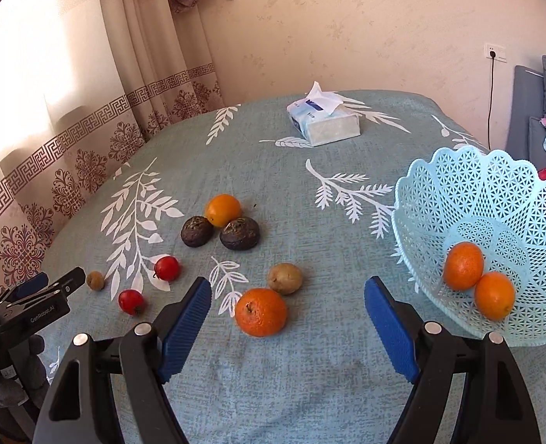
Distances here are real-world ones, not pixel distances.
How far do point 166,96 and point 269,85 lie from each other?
0.53m

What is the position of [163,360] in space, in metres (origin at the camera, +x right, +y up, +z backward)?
(-0.037, -0.046, -0.064)

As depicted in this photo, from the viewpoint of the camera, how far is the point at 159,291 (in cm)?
22.7

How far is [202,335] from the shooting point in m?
0.18

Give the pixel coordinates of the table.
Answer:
[288,391]

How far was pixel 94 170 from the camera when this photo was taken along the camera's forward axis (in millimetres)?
529

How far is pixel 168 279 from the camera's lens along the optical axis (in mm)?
229

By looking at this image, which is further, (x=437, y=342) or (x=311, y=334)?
(x=311, y=334)

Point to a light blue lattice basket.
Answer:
(522,196)

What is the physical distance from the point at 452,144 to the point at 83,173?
32.17 inches

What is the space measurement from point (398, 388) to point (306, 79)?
119.5cm

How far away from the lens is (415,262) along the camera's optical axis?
0.480 ft

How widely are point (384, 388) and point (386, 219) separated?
0.17 m

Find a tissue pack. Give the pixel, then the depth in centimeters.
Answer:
(323, 118), 34.0 centimeters

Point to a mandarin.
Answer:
(261, 312)

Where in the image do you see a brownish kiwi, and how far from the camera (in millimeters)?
(285,278), 185 millimeters

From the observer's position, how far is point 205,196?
335 mm

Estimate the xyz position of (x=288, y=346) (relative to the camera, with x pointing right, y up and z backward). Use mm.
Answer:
(11, -92, -159)

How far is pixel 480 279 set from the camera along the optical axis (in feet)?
0.42

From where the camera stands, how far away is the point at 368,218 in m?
0.23

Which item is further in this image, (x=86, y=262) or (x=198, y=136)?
(x=198, y=136)

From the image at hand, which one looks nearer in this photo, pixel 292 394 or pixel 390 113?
pixel 292 394
